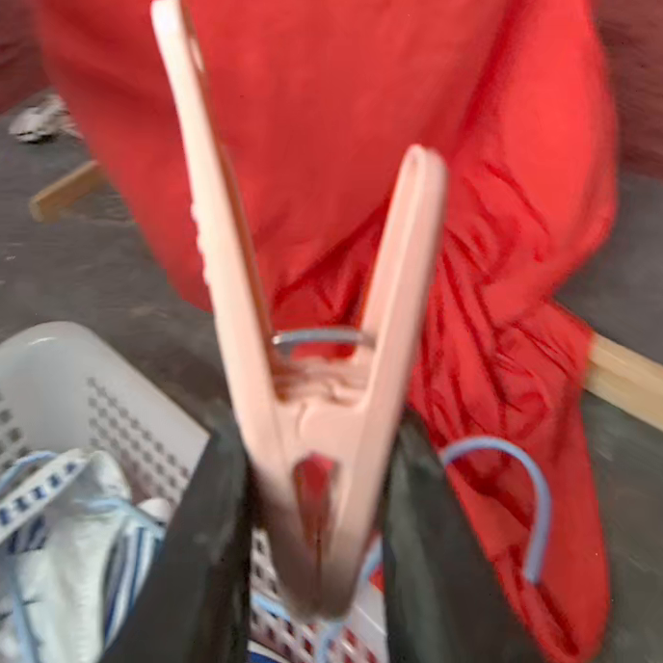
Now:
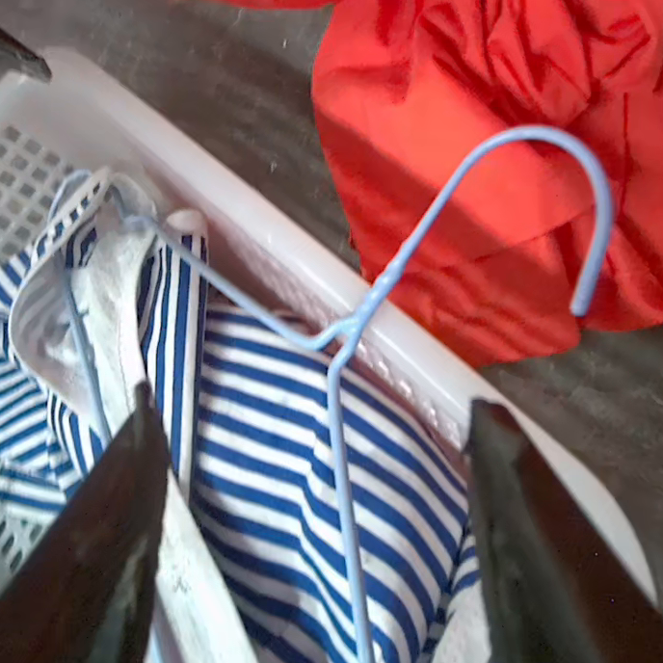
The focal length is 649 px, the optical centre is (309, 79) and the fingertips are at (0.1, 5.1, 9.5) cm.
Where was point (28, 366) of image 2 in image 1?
out of view
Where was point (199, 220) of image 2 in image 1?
[170, 511]
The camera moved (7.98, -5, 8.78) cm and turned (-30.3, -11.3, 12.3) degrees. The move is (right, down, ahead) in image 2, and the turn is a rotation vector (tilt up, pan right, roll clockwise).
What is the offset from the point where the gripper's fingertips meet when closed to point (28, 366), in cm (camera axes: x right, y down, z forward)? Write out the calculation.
In image 1: out of view, so can't triangulate
Depth by eye ≈ 29.1 cm
Right of the camera ≈ -12.6 cm
Down from the camera ≈ 12.0 cm
Offset = (right, down, depth) - fingertips = (-12.6, 12.0, 29.1) - (0.1, 5.1, 9.5) = (-12.7, 6.9, 19.6) cm
Would closing now pinch that exact spot? no
